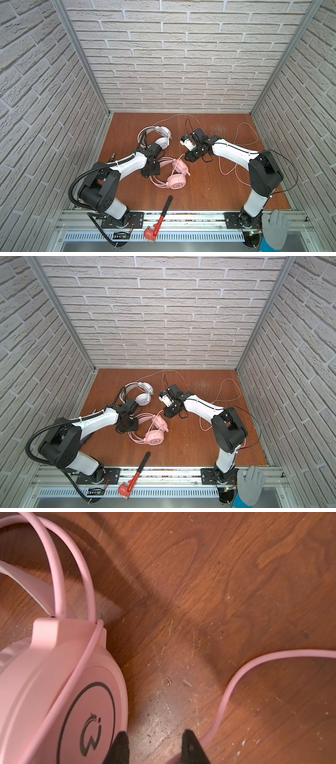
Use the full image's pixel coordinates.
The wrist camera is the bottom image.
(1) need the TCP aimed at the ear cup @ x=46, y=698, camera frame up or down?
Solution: up
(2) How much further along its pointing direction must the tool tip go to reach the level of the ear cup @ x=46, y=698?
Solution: approximately 0.7 cm
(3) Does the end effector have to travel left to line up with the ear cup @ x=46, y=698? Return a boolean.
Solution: true
